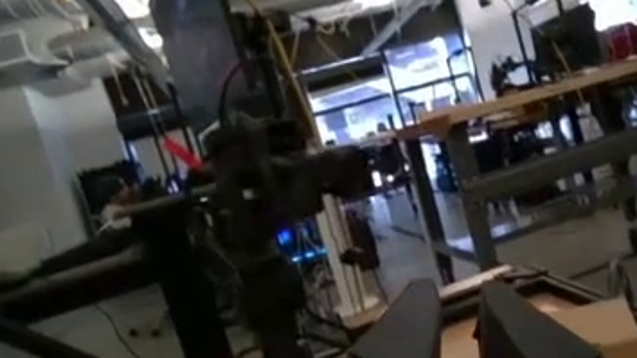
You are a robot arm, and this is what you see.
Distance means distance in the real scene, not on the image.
Distance (the spot at column 493, row 186, the spot at column 326, row 105): 10.5 ft
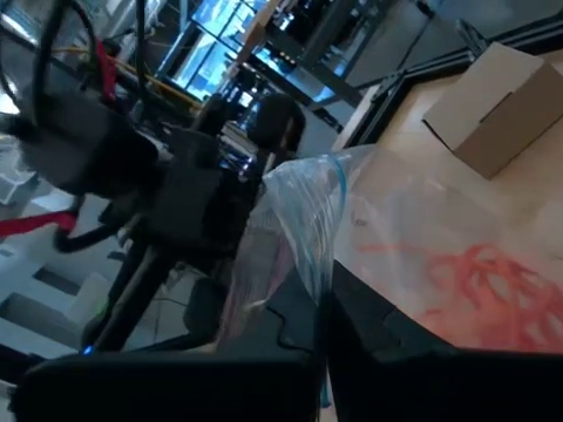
Distance (the spot at column 375, row 80, the spot at column 350, row 55): 2.5 ft
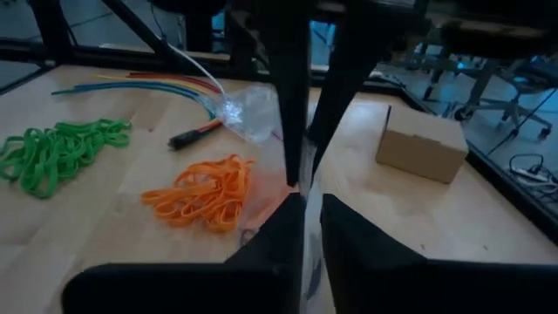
Distance (the spot at column 334, row 120, the spot at column 475, row 242): 0.9 ft
